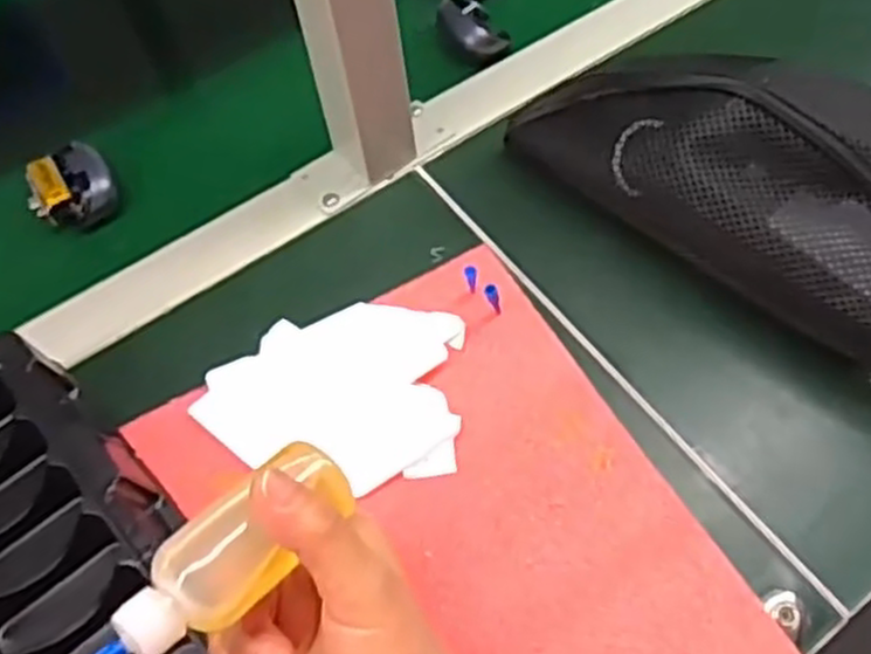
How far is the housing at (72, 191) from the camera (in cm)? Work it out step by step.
Edges: (27, 187), (119, 187)
Physical size: about 5.5 cm
Size in the image = 119 - 27 = 92 px
Focal length: about 900 px
Distance from the camera = focal length * physical size / size in the image = 900 * 5.5 / 92 = 53.8 cm
